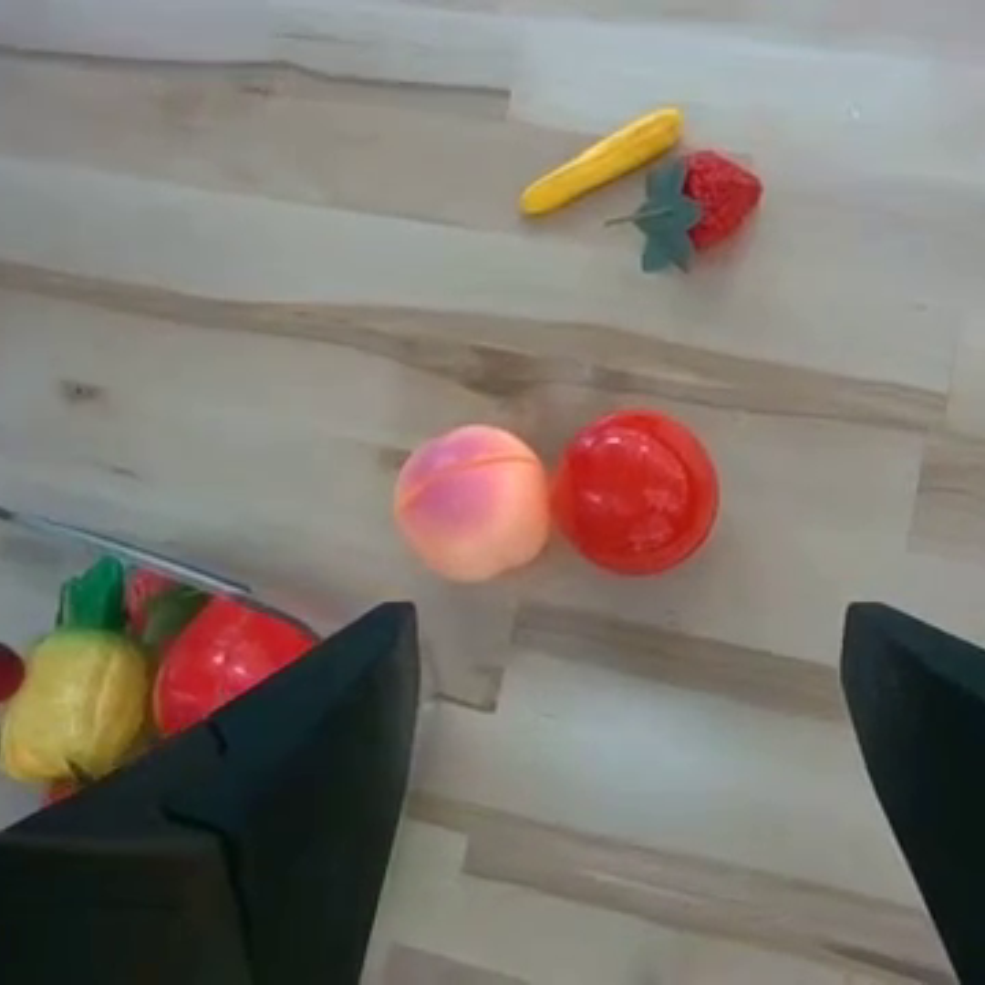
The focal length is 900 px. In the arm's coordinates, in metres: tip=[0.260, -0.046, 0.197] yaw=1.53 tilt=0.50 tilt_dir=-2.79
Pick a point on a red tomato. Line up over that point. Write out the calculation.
Red tomato: pixel (236, 644)
Spot straight below the gripper: (720, 599)
Gap right in the picture ≈ -0.154 m
Gap up in the picture ≈ -0.014 m
Picture right, in the arm's axes = (cos(yaw), sin(yaw)) = (cos(1.53), sin(1.53)) = (0.041, 0.999)
Picture up, in the arm's axes = (-sin(yaw), cos(yaw)) = (-0.999, 0.041)
Move = gap right × picture right + gap up × picture up = -0.154 × (0.041, 0.999) + (-0.014) × (-0.999, 0.041) = (0.008, -0.154) m
Goal = tip + move = (0.260, -0.046) + (0.008, -0.154) = (0.268, -0.200) m
Distance to move = √(0.008² + (-0.154)²) = 0.154 m
Already lined up (within 0.02 m)? 0.154 ≥ 0.02, so no
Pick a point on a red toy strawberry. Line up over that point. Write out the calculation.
Red toy strawberry: pixel (704, 192)
Spot straight below the gripper: (720, 599)
Gap right in the picture ≈ -0.002 m
Gap up in the picture ≈ 0.136 m
Picture right, in the arm's axes = (cos(yaw), sin(yaw)) = (cos(1.53), sin(1.53)) = (0.041, 0.999)
Picture up, in the arm's axes = (-sin(yaw), cos(yaw)) = (-0.999, 0.041)
Move = gap right × picture right + gap up × picture up = -0.002 × (0.041, 0.999) + 0.136 × (-0.999, 0.041) = (-0.136, 0.004) m
Goal = tip + move = (0.260, -0.046) + (-0.136, 0.004) = (0.124, -0.042) m
Distance to move = √((-0.136)² + 0.004²) = 0.136 m
Already lined up (within 0.02 m)? 0.136 ≥ 0.02, so no
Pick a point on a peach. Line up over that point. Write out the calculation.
Peach: pixel (474, 488)
Spot straight below the gripper: (720, 599)
Gap right in the picture ≈ -0.076 m
Gap up in the picture ≈ 0.036 m
Picture right, in the arm's axes = (cos(yaw), sin(yaw)) = (cos(1.53), sin(1.53)) = (0.041, 0.999)
Picture up, in the arm's axes = (-sin(yaw), cos(yaw)) = (-0.999, 0.041)
Move = gap right × picture right + gap up × picture up = -0.076 × (0.041, 0.999) + 0.036 × (-0.999, 0.041) = (-0.039, -0.074) m
Goal = tip + move = (0.260, -0.046) + (-0.039, -0.074) = (0.221, -0.120) m
Distance to move = √((-0.039)² + (-0.074)²) = 0.084 m
Already lined up (within 0.02 m)? 0.084 ≥ 0.02, so no
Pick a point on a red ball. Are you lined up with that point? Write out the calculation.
Red ball: pixel (638, 482)
Spot straight below the gripper: (720, 599)
Gap right in the picture ≈ -0.024 m
Gap up in the picture ≈ 0.037 m
Picture right, in the arm's axes = (cos(yaw), sin(yaw)) = (cos(1.53), sin(1.53)) = (0.041, 0.999)
Picture up, in the arm's axes = (-sin(yaw), cos(yaw)) = (-0.999, 0.041)
Move = gap right × picture right + gap up × picture up = -0.024 × (0.041, 0.999) + 0.037 × (-0.999, 0.041) = (-0.038, -0.022) m
Goal = tip + move = (0.260, -0.046) + (-0.038, -0.022) = (0.222, -0.068) m
Distance to move = √((-0.038)² + (-0.022)²) = 0.044 m
Lined up (within 0.02 m)? 0.044 ≥ 0.02, so no
